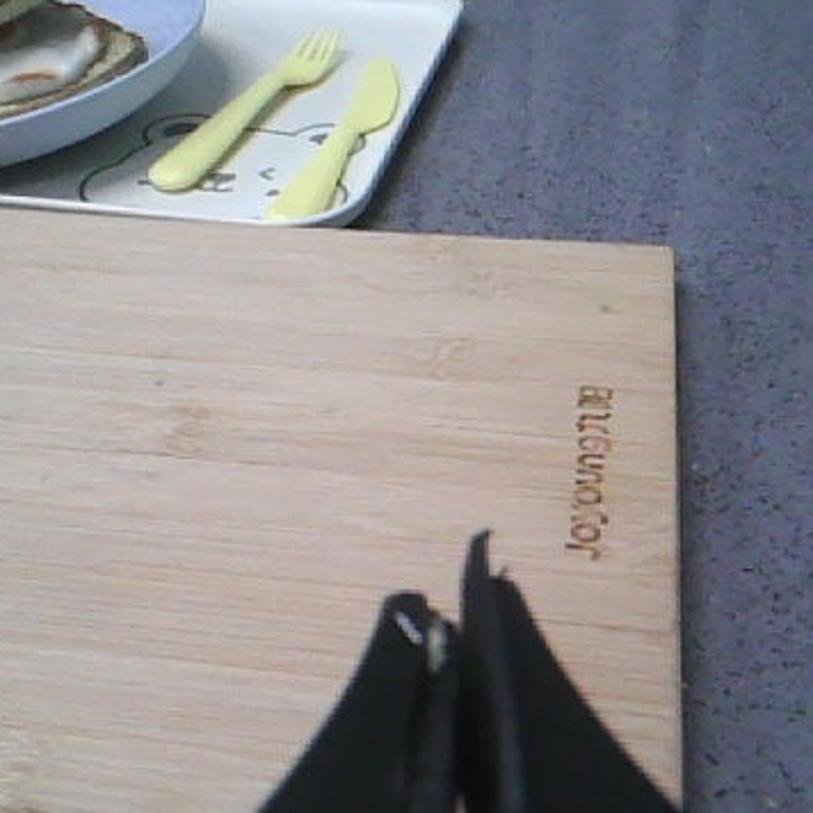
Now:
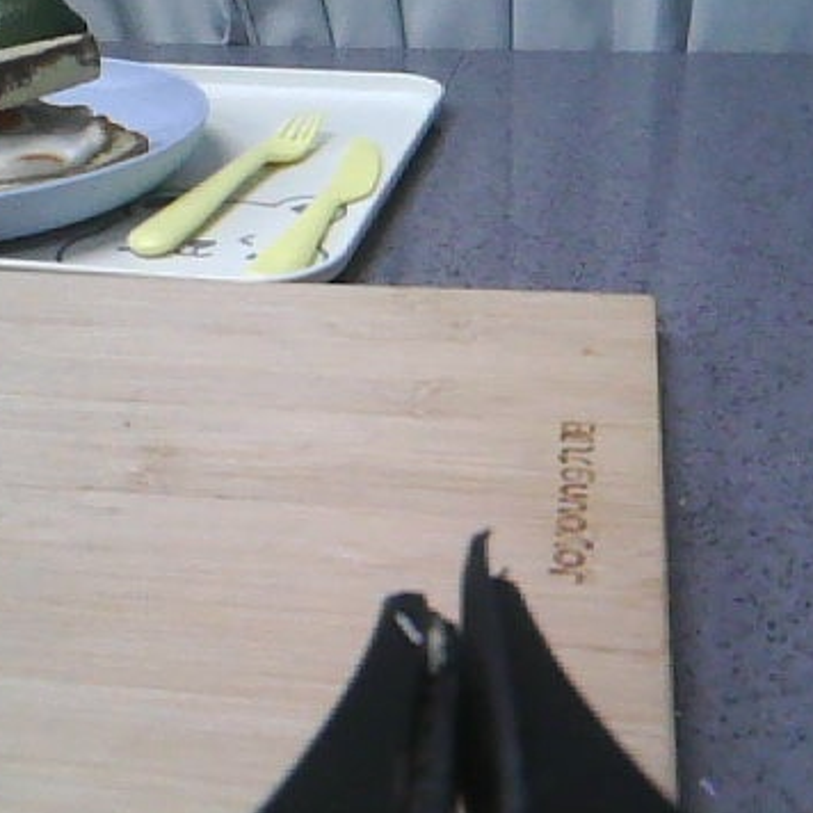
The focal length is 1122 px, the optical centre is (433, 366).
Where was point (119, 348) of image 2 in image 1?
[147, 300]
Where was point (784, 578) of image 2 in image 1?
[790, 548]
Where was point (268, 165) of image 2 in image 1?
[286, 89]
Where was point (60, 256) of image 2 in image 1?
[82, 192]
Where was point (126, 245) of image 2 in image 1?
[146, 178]
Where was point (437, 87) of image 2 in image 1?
[456, 1]
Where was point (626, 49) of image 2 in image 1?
out of view
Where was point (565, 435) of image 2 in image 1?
[583, 400]
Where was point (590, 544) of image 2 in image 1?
[605, 518]
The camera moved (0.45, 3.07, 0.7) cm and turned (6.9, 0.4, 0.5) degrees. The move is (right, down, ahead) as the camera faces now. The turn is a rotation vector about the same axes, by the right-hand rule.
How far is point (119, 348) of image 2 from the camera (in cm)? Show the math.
In image 1: (147, 300)
Lens distortion: small
Without the rotation = (147, 300) rotated by (-6.9, -0.4, -0.5) degrees = (139, 438)
Disparity in y = 438 - 348 = 90 px
Pixels from centre = 438 - 366 = 72 px
Depth = (focal length * move down - pixels from centre * move ahead) / disparity = (1122 * 3.07 - 72 * 0.7) / 90 = (3444.54 - 50.4) / 90 = 3394.14 / 90 = 37.7 cm
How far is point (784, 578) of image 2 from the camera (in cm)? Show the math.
In image 1: (790, 548)
Lens distortion: small
Without the rotation = (790, 548) rotated by (-6.9, -0.4, -0.5) degrees = (793, 686)
Disparity in y = 686 - 578 = 108 px
Pixels from centre = 686 - 366 = 320 px
Depth = (focal length * move down - pixels from centre * move ahead) / disparity = (1122 * 3.07 - 320 * 0.7) / 108 = (3444.54 - 224) / 108 = 3220.54 / 108 = 29.8 cm
